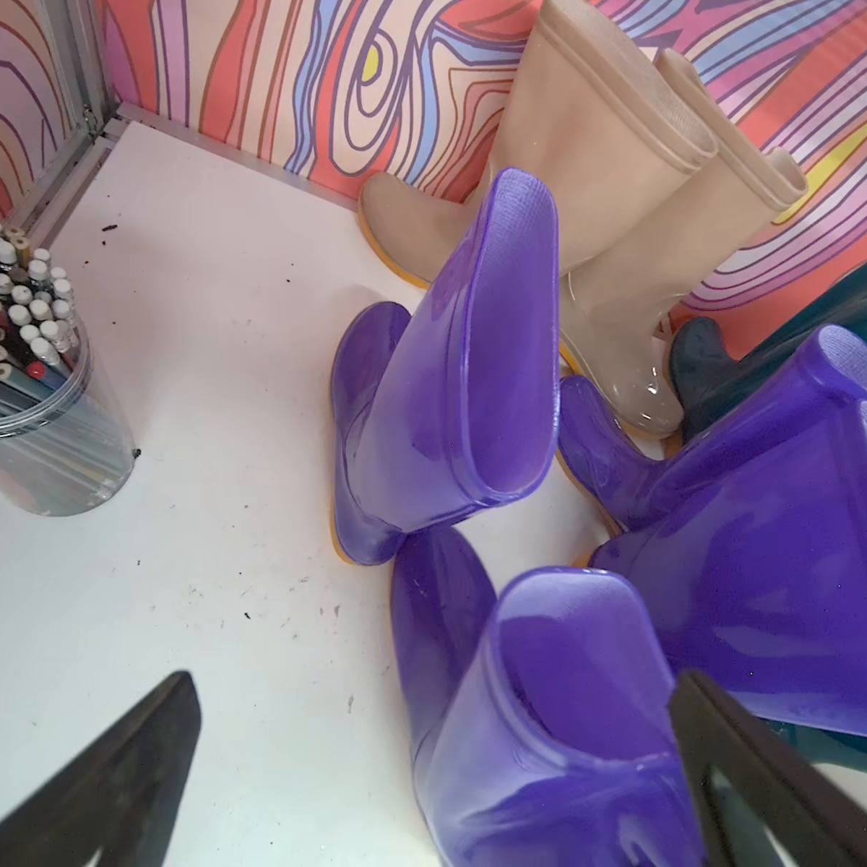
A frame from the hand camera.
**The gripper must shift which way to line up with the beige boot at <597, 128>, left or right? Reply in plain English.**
That's right.

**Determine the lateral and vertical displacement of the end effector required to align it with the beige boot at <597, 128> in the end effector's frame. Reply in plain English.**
The in-plane displacement from the gripper axis to the beige boot at <597, 128> amounts to 12.3 cm right and 11.1 cm up.

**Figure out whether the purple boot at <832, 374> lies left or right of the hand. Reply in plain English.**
Right!

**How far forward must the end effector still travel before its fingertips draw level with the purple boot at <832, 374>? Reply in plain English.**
22.1 cm or so.

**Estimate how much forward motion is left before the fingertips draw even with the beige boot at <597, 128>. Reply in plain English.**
35.5 cm forward.

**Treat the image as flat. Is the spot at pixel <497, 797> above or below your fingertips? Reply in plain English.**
The spot at pixel <497, 797> appears below the fingertips in the image.

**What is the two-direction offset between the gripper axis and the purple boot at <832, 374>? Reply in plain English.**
Move the gripper 24.9 cm right and 2.1 cm down.

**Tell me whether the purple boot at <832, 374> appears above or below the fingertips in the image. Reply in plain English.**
The purple boot at <832, 374> appears above the fingertips in the image.

